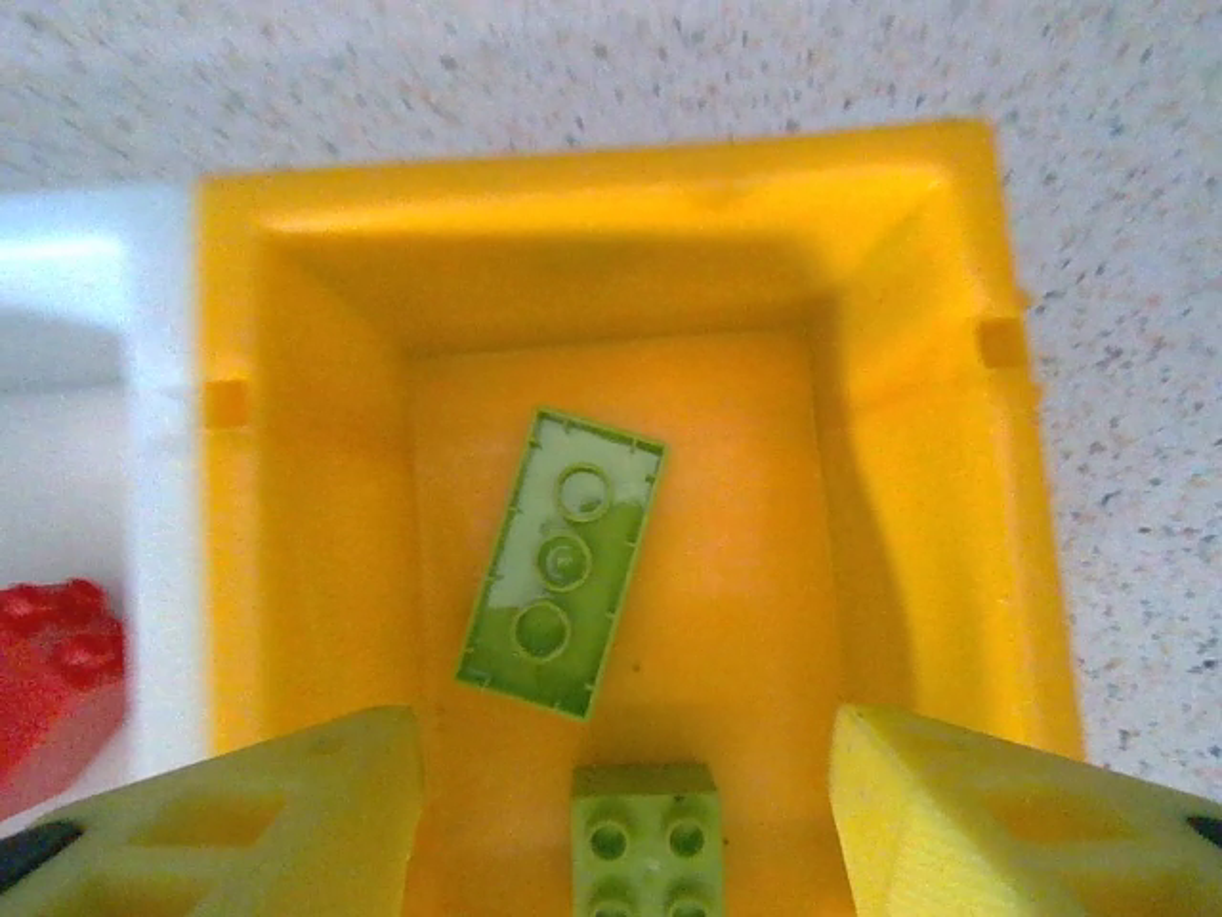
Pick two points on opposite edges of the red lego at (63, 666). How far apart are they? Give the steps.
Actual span ≈ 4.8 cm
Opposite edges: (63, 583), (63, 789)
Span in pixels = 789 − 583 = 206 px
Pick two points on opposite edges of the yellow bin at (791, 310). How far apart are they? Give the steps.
Actual span ≈ 11.9 cm
Opposite edges: (209, 570), (1046, 506)
Span in pixels = √((1046 − 209)² + (570 − 506)²) = 839 px
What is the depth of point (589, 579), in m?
0.168
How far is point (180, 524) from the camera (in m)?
0.105
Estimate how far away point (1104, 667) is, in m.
0.179
